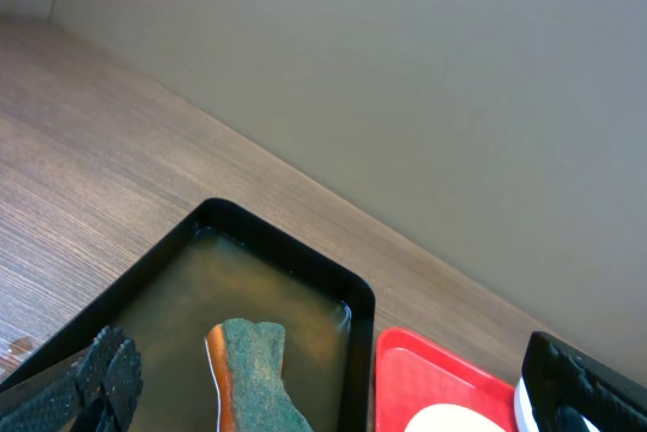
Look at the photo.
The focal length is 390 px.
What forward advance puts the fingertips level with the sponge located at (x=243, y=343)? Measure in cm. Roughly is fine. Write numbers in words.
thirteen centimetres
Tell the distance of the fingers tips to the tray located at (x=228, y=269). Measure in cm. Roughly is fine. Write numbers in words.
twenty-eight centimetres
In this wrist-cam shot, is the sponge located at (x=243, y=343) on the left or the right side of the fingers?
left
